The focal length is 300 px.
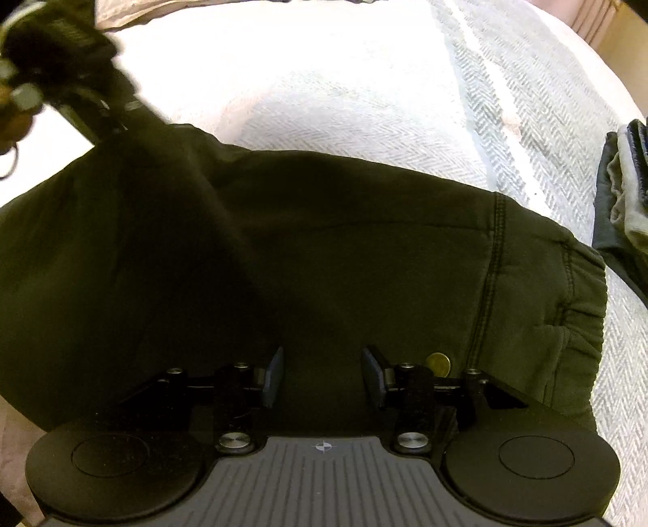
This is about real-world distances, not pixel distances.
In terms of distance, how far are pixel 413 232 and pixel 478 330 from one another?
0.061 meters

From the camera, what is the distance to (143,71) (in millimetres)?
233

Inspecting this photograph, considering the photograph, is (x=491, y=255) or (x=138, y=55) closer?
(x=491, y=255)

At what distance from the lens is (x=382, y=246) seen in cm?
14.8

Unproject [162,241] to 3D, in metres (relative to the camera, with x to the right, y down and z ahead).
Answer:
(-0.089, -0.021, 0.142)

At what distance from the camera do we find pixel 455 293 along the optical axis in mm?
140

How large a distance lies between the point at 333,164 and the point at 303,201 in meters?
0.028

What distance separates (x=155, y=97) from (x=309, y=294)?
0.845 ft

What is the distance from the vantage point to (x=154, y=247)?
0.464ft

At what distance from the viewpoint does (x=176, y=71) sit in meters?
0.229

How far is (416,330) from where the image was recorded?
13.6cm

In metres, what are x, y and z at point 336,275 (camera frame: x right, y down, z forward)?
(0.004, -0.003, 0.144)

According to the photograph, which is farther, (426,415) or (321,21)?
(321,21)

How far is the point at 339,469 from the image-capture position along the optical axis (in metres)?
0.048

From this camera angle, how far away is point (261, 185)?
0.157 meters

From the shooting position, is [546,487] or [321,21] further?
[321,21]

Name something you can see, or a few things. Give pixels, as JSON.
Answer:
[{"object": "bed", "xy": [344, 81]}]

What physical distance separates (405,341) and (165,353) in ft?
0.384
